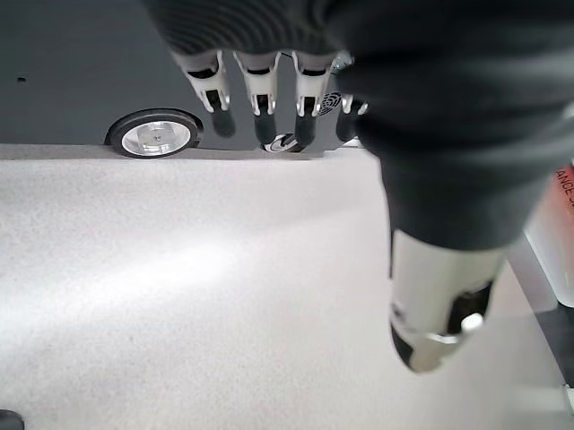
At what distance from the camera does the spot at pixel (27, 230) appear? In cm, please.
42.4cm

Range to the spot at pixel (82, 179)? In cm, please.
49.8cm

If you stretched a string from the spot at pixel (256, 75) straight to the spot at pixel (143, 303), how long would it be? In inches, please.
17.9in

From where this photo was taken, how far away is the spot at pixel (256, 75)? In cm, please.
13.1cm

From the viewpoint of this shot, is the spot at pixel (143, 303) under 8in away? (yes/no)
no

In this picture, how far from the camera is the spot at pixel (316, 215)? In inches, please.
31.7in

